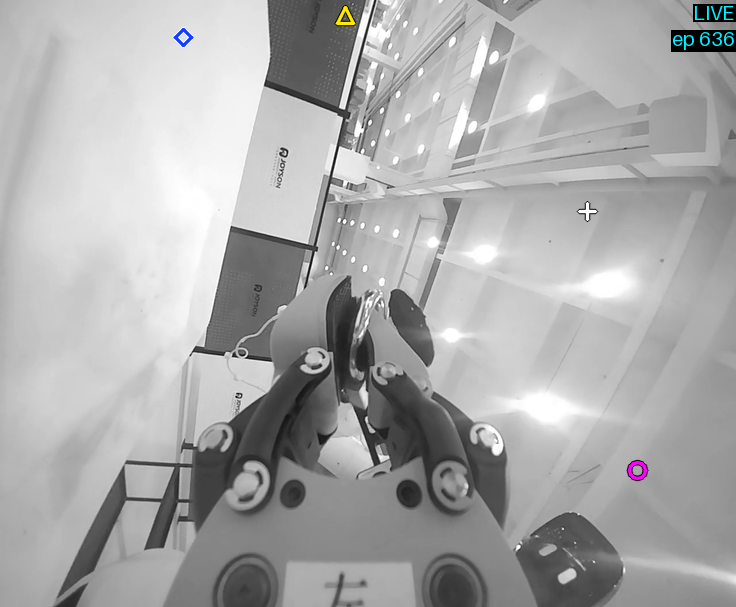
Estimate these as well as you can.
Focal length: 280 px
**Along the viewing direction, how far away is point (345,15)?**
2.45 m

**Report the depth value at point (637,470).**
4.43 m

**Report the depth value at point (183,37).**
0.18 m

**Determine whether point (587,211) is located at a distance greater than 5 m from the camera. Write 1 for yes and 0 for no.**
1

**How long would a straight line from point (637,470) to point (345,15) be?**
7.91 m

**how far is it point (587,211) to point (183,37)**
8.02 m

